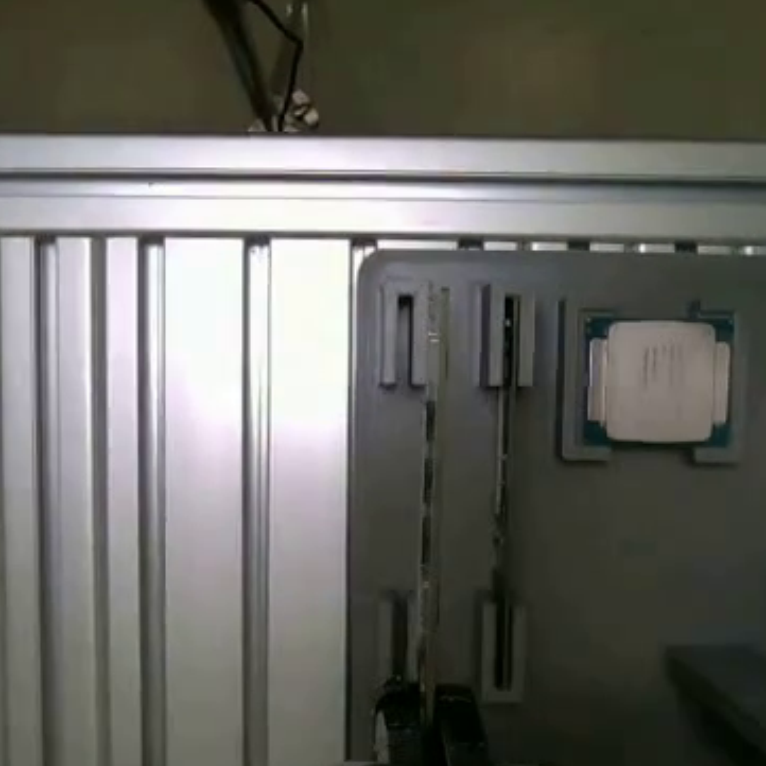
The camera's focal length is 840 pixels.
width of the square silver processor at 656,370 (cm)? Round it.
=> approx. 5 cm
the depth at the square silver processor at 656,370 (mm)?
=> approx. 288 mm
